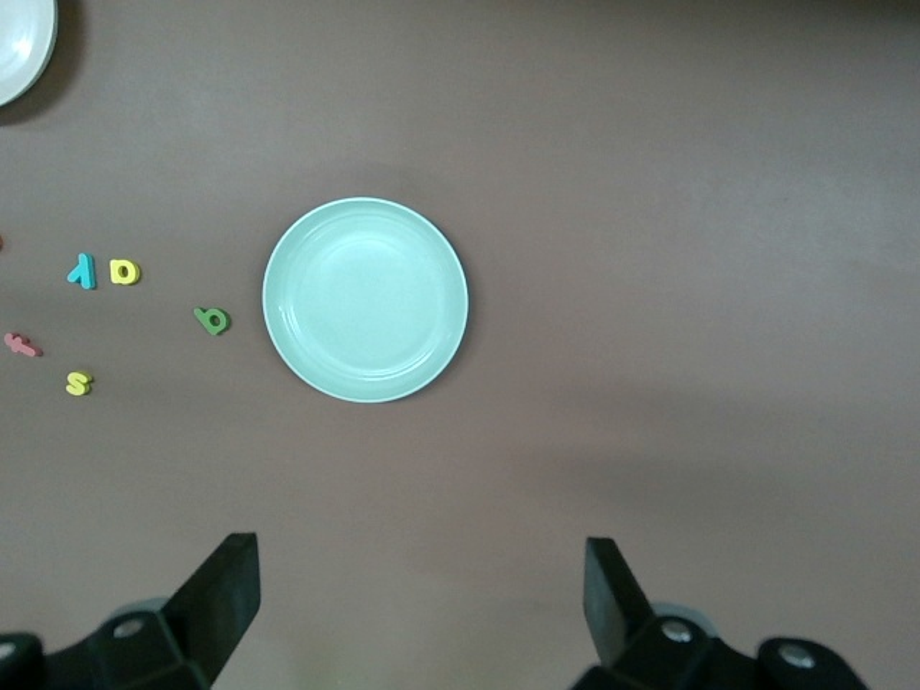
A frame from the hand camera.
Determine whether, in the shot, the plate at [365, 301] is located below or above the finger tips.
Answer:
Above.
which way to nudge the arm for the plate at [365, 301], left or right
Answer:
Left.
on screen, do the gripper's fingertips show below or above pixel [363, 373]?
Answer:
Below.
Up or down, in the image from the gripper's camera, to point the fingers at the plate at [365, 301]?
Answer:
Up.
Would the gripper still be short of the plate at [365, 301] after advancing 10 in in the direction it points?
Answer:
Yep.
